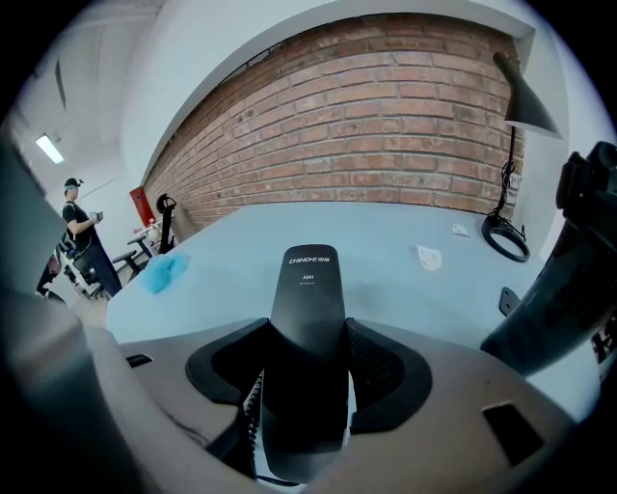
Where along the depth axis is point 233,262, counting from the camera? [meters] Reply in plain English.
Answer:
Point 233,262 is at a depth of 0.322 meters.
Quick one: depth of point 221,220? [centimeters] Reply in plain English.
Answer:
The estimated depth of point 221,220 from the camera is 63.9 centimeters.
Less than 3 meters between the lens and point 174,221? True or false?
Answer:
true
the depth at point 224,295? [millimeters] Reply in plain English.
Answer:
Point 224,295 has a depth from the camera of 239 millimeters.
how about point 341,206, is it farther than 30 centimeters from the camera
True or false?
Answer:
true
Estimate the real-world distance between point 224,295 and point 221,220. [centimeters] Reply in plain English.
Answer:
Going straight from point 224,295 to point 221,220 covers 52.6 centimeters.
